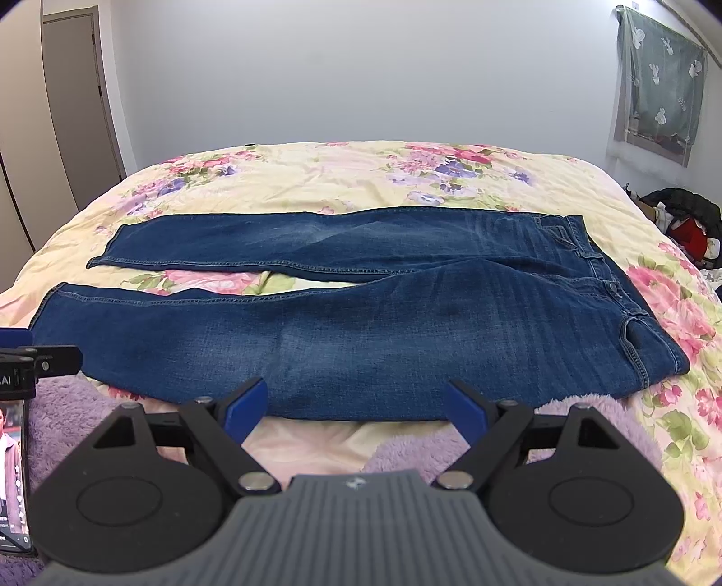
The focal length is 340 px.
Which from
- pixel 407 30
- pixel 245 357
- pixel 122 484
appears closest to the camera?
pixel 122 484

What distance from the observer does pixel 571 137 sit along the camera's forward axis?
165.7cm

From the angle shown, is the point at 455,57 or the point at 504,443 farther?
the point at 455,57

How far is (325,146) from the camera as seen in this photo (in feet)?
3.333

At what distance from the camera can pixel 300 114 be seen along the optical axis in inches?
78.47

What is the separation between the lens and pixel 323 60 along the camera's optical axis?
5.620 ft

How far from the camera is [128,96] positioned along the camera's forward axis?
2.025 meters

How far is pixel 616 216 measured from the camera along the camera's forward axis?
603 mm

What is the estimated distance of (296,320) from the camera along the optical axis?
0.407m

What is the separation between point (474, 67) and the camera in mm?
1554

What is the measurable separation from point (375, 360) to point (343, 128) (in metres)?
2.051

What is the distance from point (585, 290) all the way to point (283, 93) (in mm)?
2207

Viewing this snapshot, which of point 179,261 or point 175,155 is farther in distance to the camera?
point 175,155

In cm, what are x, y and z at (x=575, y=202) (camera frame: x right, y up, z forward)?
(52.7, 24.6, 66.9)

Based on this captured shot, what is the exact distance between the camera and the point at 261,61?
69.72 inches

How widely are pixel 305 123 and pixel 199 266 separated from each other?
1.903 metres

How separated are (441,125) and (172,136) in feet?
6.993

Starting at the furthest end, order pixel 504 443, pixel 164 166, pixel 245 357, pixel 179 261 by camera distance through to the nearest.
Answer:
pixel 164 166 → pixel 179 261 → pixel 245 357 → pixel 504 443

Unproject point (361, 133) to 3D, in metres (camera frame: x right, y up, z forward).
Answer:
(0.026, 1.106, 2.003)

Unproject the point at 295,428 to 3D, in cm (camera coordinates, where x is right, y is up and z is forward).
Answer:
(-6.1, -12.3, 31.3)

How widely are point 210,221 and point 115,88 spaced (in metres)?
2.840

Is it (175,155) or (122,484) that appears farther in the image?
(175,155)

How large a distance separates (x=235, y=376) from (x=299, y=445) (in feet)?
0.358
